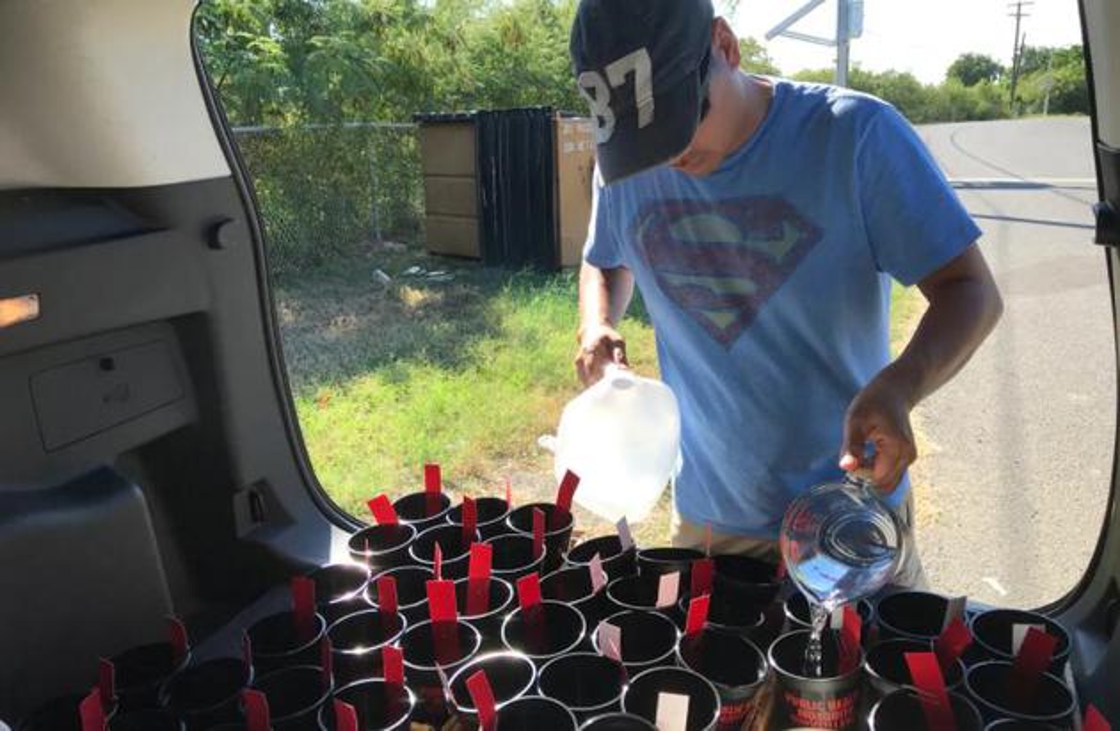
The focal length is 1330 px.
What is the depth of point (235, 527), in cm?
189.6
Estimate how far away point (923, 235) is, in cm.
163.2
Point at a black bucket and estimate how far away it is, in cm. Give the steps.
Pixel: (1003, 635)
Opposite edges: (973, 626), (1069, 646)
Apparent size = sqrt((1069 - 973)^2 + (646 - 626)^2) = 98 px
True size: about 11.3 cm
Depth = focal length * true size / apparent size = 1330 * 11.3 / 98 = 153.4 cm
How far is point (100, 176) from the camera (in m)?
1.74
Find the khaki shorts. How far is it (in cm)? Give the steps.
Pixel: (772, 550)
Opposite edges: (671, 536), (920, 557)
Apparent size = sqrt((920 - 671)^2 + (557 - 536)^2) = 250 px
True size: about 36.2 cm
Depth = focal length * true size / apparent size = 1330 * 36.2 / 250 = 192.6 cm
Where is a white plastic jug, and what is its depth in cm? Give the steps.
Pixel: (619, 443)
Opposite edges: (608, 520), (630, 370)
Apparent size = sqrt((630 - 608)^2 + (520 - 370)^2) = 152 px
True size: about 21.1 cm
Depth = focal length * true size / apparent size = 1330 * 21.1 / 152 = 184.6 cm
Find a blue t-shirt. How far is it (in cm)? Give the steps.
Pixel: (779, 289)
Opposite edges: (701, 523), (843, 89)
Apparent size = sqrt((843 - 701)^2 + (523 - 89)^2) = 457 px
True size: about 61.3 cm
Depth = focal length * true size / apparent size = 1330 * 61.3 / 457 = 178.4 cm
